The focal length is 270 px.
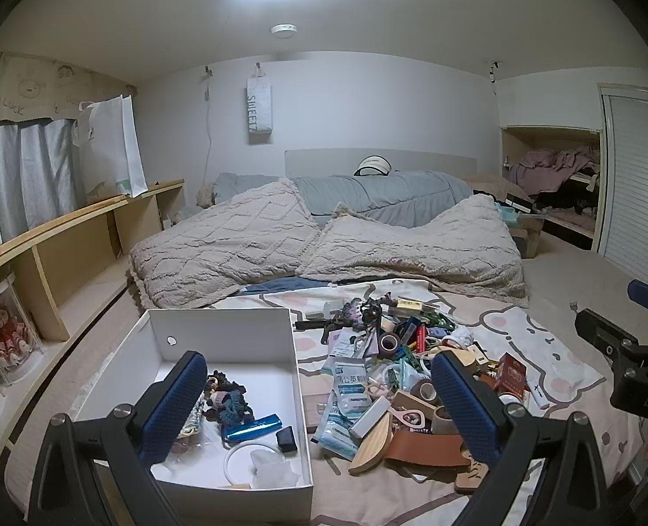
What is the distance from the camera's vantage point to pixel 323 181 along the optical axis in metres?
1.115

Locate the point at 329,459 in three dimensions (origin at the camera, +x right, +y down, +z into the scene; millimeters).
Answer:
(8, 247, 276)

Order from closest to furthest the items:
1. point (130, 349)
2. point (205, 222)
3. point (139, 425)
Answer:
point (139, 425), point (130, 349), point (205, 222)

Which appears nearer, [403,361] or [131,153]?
[403,361]

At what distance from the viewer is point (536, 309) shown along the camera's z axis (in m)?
0.563

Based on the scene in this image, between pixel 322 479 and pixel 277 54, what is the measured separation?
1.586 meters

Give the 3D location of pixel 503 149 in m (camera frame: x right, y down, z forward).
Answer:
(1.179, -0.758, 1.370)

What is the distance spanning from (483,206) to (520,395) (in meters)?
0.670

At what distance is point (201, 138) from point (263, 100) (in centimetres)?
38.8

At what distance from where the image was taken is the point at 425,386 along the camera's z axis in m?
0.350

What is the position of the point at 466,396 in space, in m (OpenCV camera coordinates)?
(0.050, 0.045, 0.076)

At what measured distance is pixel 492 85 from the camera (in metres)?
1.213

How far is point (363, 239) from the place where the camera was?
84.2cm

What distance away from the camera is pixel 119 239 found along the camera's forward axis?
984 millimetres

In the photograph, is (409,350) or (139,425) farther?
(409,350)

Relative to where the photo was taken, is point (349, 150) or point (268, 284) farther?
point (349, 150)

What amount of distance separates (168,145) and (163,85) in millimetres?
368

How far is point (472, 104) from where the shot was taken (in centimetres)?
126.8

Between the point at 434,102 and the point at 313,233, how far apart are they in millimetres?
1106

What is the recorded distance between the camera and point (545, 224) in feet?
3.837

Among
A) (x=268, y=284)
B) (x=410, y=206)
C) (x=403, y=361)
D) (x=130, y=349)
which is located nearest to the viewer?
(x=130, y=349)

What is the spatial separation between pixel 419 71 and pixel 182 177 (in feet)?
4.726

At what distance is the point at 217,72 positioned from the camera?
1.063 m
